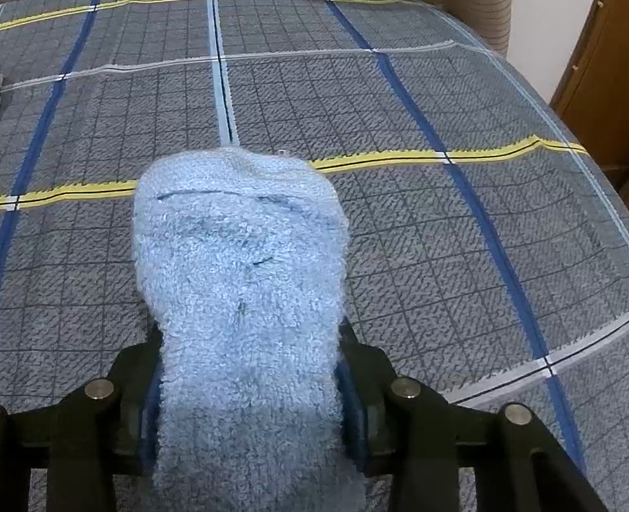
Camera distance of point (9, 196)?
140 mm

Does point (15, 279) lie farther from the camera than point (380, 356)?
yep

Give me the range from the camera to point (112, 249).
135 mm

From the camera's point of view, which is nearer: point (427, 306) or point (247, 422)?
point (247, 422)

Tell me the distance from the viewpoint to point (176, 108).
186 mm

